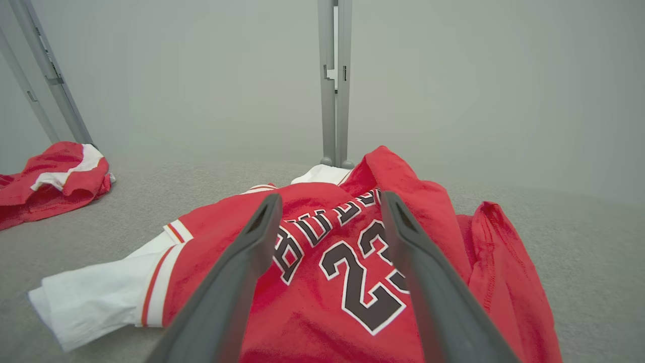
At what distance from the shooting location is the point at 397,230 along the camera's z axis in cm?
8.6

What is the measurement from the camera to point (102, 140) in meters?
0.979

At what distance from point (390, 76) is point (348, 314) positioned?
579 mm

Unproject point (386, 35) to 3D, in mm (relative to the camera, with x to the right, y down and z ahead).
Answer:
(148, -340, 577)

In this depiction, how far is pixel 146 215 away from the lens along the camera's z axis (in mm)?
316

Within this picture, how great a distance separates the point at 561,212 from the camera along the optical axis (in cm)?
32.0

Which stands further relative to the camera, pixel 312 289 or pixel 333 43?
pixel 333 43

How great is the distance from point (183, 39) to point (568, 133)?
104.9 centimetres

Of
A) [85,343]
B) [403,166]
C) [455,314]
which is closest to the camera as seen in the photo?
[455,314]

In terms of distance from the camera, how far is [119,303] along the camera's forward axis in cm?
17.6

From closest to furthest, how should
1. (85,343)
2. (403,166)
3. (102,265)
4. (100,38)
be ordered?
(85,343) < (102,265) < (403,166) < (100,38)

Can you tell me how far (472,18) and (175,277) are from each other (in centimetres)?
69.2

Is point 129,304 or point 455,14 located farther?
point 455,14

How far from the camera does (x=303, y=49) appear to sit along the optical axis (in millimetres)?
650

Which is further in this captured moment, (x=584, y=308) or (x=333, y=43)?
(x=333, y=43)

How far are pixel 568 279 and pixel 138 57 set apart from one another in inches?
42.87

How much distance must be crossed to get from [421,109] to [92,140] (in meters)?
1.249

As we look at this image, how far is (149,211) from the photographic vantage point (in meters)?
0.322

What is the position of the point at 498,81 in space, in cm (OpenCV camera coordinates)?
(40.6, -22.9, 56.6)

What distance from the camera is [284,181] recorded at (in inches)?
15.22

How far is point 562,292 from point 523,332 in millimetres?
73

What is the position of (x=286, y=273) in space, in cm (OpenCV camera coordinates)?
(-3.2, 8.2, 21.8)

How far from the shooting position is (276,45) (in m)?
0.660
